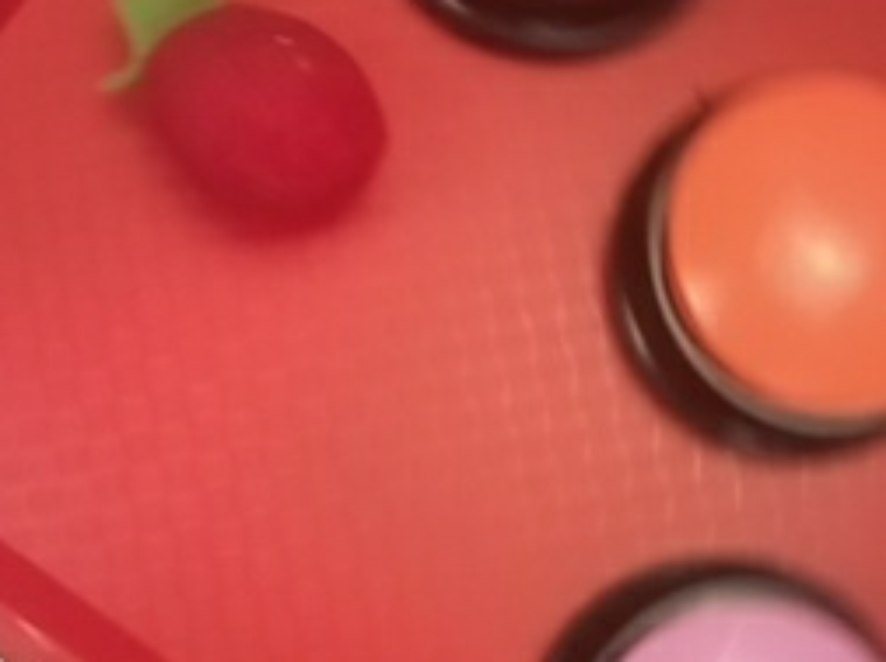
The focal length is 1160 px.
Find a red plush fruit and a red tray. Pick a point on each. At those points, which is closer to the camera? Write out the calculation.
Red plush fruit: pixel (264, 110), depth ≈ 23.0 cm
Red tray: pixel (288, 499), depth ≈ 26.3 cm
Depths: 23.0 < 26.3
Answer: red plush fruit
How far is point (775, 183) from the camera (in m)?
0.240
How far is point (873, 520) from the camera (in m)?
0.268
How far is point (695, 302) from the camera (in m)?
0.242
